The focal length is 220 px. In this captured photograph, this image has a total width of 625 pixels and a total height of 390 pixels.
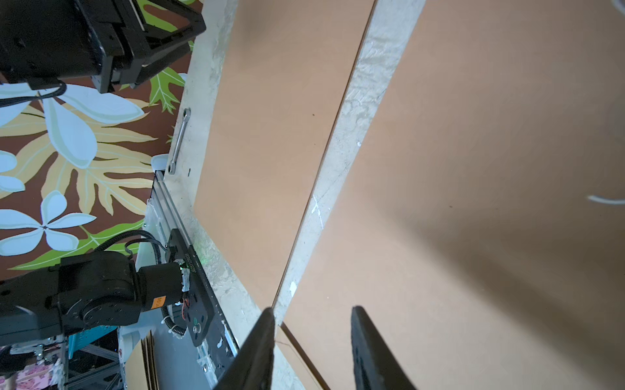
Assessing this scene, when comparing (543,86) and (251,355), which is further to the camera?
(543,86)

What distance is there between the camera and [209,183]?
1.153 feet

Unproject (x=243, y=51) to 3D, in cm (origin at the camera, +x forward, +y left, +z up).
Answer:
(30.6, 9.5, 18.6)

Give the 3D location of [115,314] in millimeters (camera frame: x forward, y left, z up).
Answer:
(291, 260, -149)

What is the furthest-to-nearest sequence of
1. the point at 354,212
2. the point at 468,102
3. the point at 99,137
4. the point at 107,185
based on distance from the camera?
the point at 107,185 → the point at 99,137 → the point at 354,212 → the point at 468,102

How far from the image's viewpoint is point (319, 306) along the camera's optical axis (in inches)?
7.64

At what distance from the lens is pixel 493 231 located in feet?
0.394

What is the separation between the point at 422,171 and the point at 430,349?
0.105m

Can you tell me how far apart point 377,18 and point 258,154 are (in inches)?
6.80

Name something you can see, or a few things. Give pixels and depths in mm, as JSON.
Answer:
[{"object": "orange sticker", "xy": [157, 301], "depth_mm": 331}, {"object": "black rail plate", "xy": [192, 267], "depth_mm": 371}, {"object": "black arm joint", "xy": [101, 296], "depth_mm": 279}]

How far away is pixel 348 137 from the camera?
0.611ft

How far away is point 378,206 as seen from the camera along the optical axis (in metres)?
0.164

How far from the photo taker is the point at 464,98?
13.3 centimetres

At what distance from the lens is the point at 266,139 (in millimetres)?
259

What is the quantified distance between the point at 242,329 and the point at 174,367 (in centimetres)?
24.3

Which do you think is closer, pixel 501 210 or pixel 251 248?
pixel 501 210

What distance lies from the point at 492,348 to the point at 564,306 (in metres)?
0.038

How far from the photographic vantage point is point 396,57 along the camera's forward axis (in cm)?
16.2
